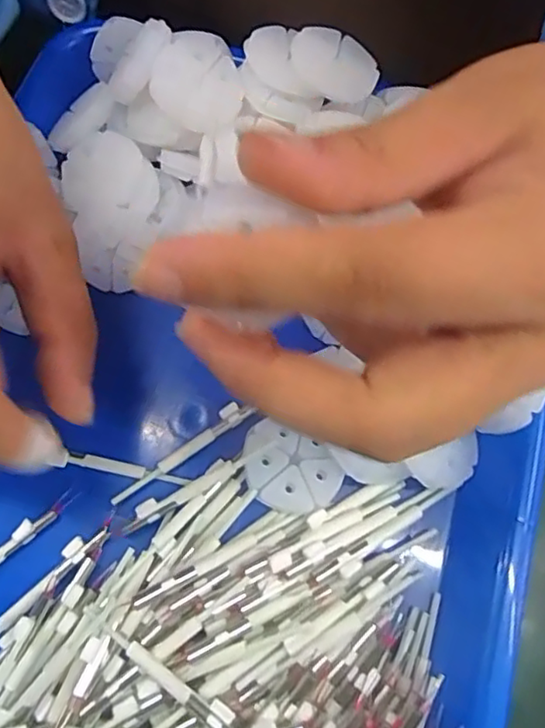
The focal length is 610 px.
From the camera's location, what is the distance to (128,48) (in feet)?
0.852

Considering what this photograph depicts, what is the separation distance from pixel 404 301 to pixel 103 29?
8.66 inches

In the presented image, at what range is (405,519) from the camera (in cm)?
23.6

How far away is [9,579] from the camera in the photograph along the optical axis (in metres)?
0.224

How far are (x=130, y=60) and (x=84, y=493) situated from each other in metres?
0.181

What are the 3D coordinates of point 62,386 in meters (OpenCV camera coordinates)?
(-0.068, 0.007, 0.192)

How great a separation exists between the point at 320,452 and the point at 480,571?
0.216ft

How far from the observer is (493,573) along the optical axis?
21.9 centimetres

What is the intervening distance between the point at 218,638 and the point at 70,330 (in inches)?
4.42

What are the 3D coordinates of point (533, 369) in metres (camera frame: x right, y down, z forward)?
(0.058, 0.001, 0.144)

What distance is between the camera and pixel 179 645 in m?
0.209

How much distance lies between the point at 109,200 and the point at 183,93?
53mm

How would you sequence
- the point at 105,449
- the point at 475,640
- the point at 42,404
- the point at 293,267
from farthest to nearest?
1. the point at 105,449
2. the point at 475,640
3. the point at 42,404
4. the point at 293,267

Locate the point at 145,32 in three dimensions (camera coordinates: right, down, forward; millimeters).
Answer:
(-55, -143, 248)

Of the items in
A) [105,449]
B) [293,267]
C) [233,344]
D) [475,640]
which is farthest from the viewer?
[105,449]

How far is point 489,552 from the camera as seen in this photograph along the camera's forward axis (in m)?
0.223

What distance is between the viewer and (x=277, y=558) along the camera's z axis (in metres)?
0.219

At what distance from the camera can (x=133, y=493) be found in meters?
0.235

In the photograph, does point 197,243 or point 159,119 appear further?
point 159,119

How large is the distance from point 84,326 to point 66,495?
0.074m

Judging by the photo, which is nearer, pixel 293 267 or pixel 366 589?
pixel 293 267

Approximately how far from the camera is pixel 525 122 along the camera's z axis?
140 millimetres

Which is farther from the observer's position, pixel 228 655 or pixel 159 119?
pixel 159 119
